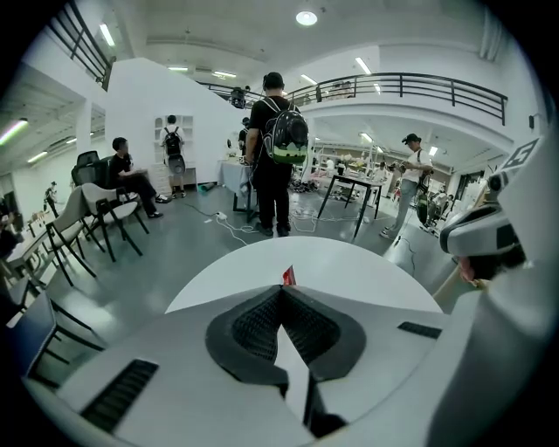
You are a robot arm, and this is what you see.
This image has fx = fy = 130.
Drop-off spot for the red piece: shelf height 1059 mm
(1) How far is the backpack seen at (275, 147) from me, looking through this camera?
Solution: 0.98 m
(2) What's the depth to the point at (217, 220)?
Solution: 1.87 m
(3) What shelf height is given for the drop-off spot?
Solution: 1059 mm
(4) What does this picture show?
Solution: A wide-angle view from a gripper over a round white table in a bright workshop-like room, with several people standing or sitting around.
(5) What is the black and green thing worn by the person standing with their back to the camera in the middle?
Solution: A backpack
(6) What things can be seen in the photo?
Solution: A gripper, a white round table, a small red object, chairs, people, backpacks, tables, cables, ceiling lights and a railed balcony.
